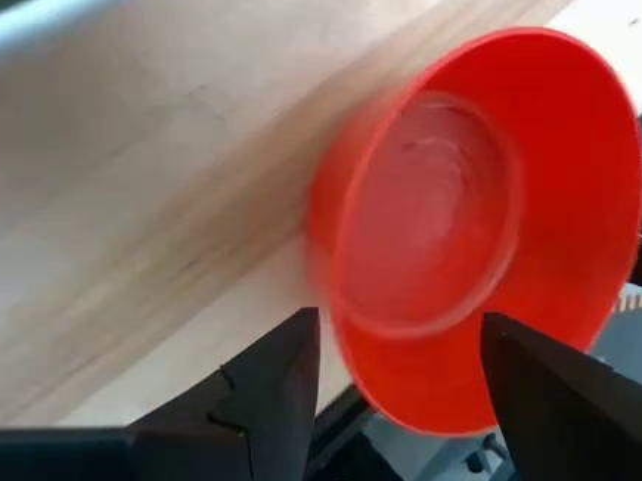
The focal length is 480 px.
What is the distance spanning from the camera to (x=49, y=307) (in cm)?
12.8

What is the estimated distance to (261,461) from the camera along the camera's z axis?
66 mm

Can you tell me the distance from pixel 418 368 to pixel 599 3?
0.162 metres

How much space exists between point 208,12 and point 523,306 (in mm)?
145

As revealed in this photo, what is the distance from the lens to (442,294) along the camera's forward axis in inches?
7.08

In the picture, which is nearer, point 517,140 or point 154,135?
point 154,135

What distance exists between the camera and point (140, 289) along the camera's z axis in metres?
0.136

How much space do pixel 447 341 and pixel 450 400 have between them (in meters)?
0.029

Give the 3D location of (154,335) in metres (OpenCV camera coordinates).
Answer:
(-0.048, 0.028, 0.141)

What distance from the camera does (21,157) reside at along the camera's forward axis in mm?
117

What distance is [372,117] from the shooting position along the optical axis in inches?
5.21

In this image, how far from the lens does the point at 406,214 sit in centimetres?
16.7

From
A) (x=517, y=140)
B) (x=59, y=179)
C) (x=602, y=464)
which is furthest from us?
(x=517, y=140)

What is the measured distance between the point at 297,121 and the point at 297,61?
0.055 feet

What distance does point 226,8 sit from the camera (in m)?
0.126

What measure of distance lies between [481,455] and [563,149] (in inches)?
51.40

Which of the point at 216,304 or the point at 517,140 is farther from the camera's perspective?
the point at 517,140

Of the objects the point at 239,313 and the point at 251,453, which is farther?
the point at 239,313

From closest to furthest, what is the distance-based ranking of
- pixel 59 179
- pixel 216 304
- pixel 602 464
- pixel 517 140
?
1. pixel 602 464
2. pixel 59 179
3. pixel 216 304
4. pixel 517 140

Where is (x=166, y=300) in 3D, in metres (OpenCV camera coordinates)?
(-0.044, 0.017, 0.140)

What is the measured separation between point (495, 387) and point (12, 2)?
0.131 metres

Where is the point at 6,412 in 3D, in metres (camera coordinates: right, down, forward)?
(-0.082, 0.045, 0.130)

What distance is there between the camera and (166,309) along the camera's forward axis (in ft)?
0.461
